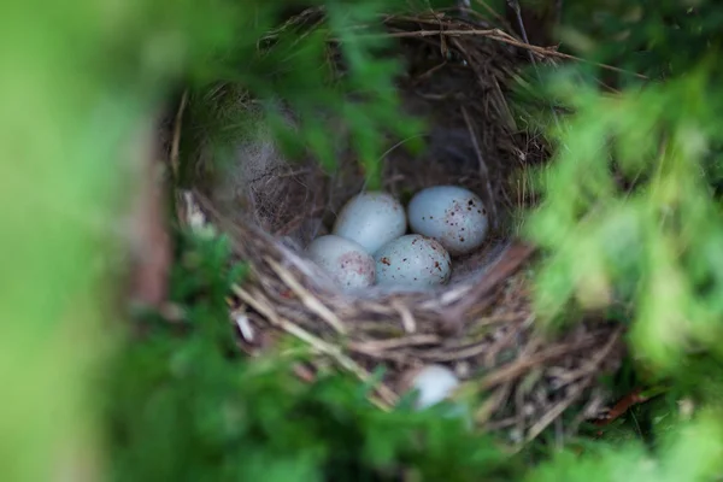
Input: Compute the depth of the point at (98, 219) in camera coordinates. I need it in millimeters. No need to be exact. Leave out the unit.
Output: 189
Input: How far into the scene is the twig at (501, 39), counting from the camera? I need it in millimeters. No need to be exact. Leave out the unit.
Output: 260
Input: Tell me if the speckled egg at (450, 217) is beyond 200 millimetres from the camera.
Output: Yep
Input: Quick one: the point at (51, 0) or the point at (341, 269), which is farther out from the camera?
Output: point at (341, 269)
